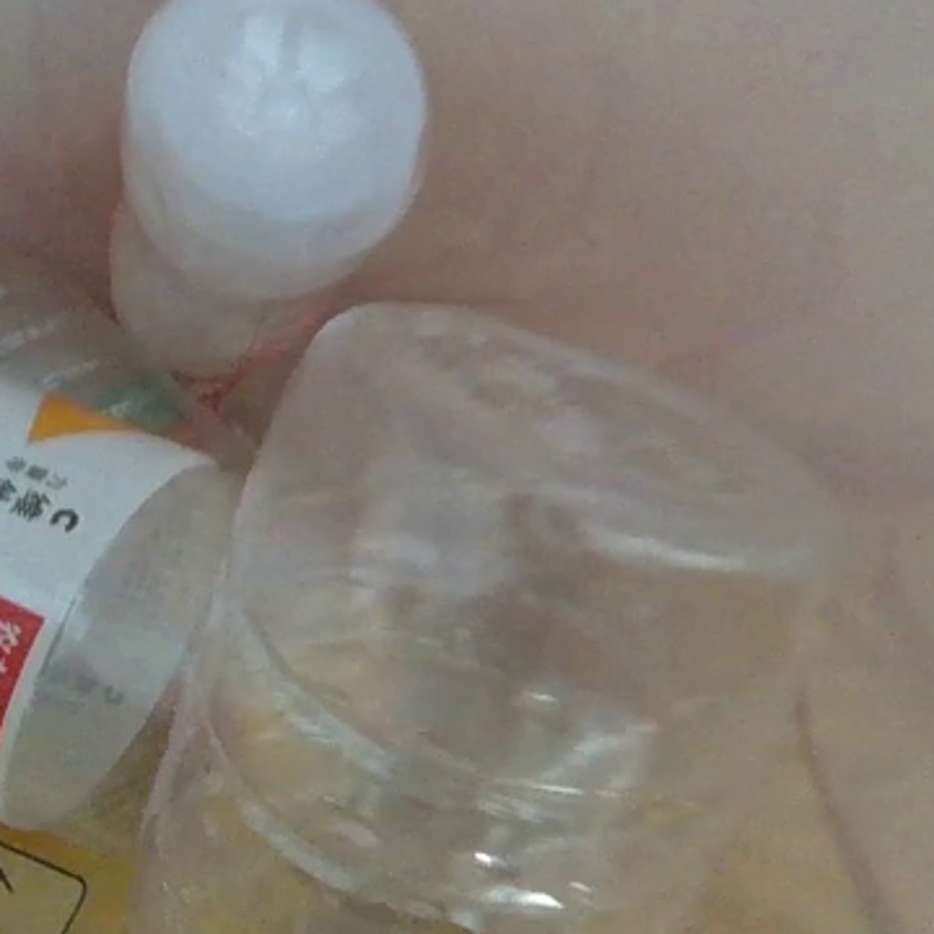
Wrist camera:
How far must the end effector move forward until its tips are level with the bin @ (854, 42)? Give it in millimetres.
88 millimetres
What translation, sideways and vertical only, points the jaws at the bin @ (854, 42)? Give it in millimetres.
Right 58 millimetres and up 49 millimetres
